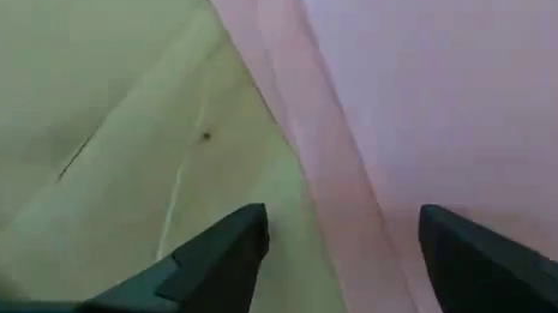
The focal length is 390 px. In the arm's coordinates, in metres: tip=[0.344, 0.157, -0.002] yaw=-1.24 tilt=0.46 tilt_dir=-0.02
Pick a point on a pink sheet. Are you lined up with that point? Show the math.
Pink sheet: at (466, 67)
Spot straight below the gripper: (334, 219)
Offset right in the picture ≈ 0.044 m
Offset up in the picture ≈ 0.047 m
Picture right, in the arm's axes = (cos(yaw), sin(yaw)) = (cos(-1.24), sin(-1.24)) = (0.325, -0.946)
Picture up, in the arm's axes = (-sin(yaw), cos(yaw)) = (0.946, 0.325)
Move = offset right * picture right + offset up * picture up = 0.044 * (0.325, -0.946) + 0.047 * (0.946, 0.325) = (0.059, -0.026) m
New position = tip + move = (0.344, 0.157) + (0.059, -0.026) = (0.403, 0.131) m
Distance to move = sqrt(0.059^2 + (-0.026)^2) = 0.064 m
Lined up (within 0.02 m)? 0.064 >= 0.02, so no
